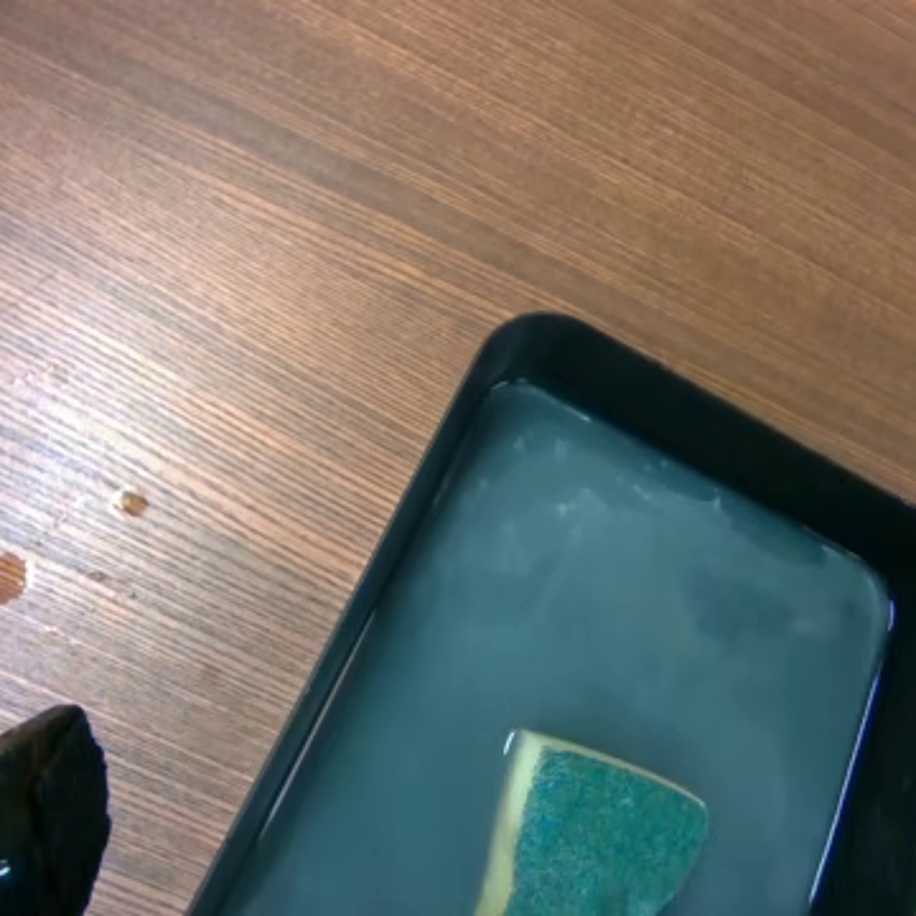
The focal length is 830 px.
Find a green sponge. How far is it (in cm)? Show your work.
Pixel: (601, 828)
Endpoints: (496, 822), (693, 861)
Size in the image = sqrt((693 - 496)^2 + (861 - 822)^2) = 201 px
Actual size: about 6.4 cm
Distance = focal length * actual size / size in the image = 830 * 6.4 / 201 = 26.4 cm
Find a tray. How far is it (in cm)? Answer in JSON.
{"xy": [652, 594], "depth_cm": 28.0}
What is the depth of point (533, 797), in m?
0.249
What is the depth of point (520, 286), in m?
0.303
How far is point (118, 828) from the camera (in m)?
0.228
